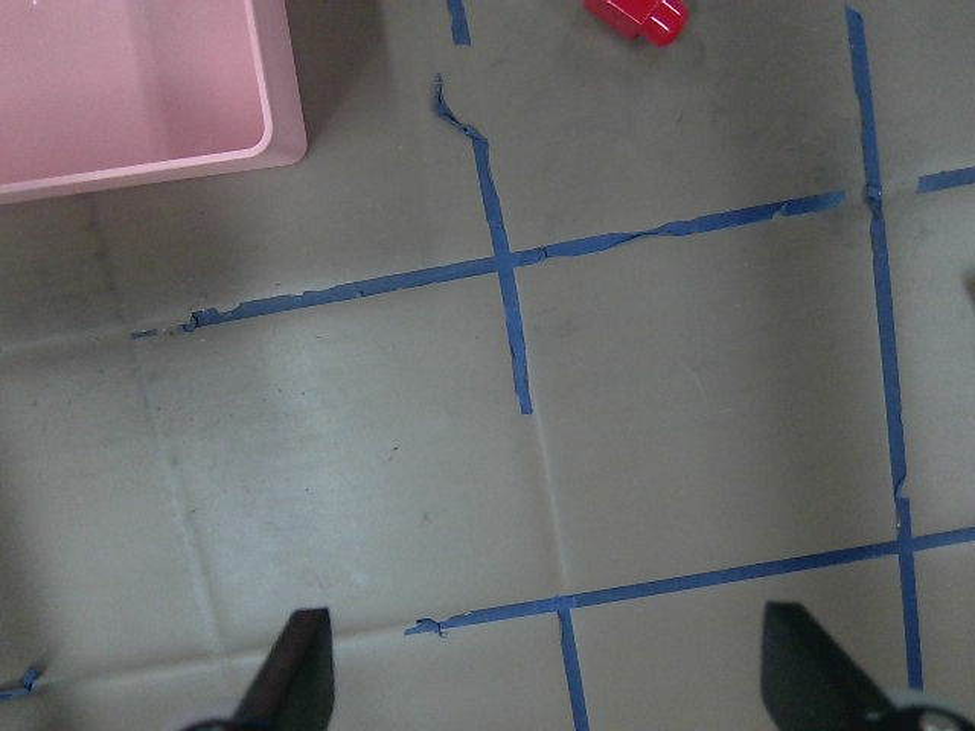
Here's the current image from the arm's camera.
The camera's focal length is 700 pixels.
- relative position of the red block seen at (658, 22) wrt fingertips in gripper coords
- right: 3.3 in, up: 9.2 in, forward: 10.6 in
